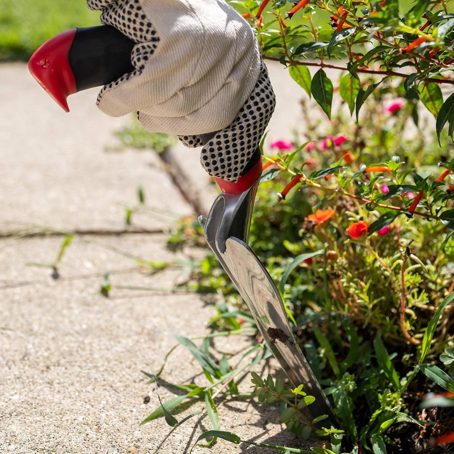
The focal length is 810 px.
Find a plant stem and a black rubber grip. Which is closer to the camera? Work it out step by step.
Plant stem: at (404, 306), depth ≈ 59.6 cm
Black rubber grip: at (99, 56), depth ≈ 48.4 cm
Comparison: 48.4 < 59.6
Closer: black rubber grip
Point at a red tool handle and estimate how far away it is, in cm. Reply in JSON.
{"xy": [100, 69], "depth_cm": 48.6}
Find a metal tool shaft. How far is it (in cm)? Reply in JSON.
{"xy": [258, 289], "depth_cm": 54.0}
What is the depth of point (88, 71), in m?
0.484
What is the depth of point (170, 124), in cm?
50.4
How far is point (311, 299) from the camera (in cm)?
71.3
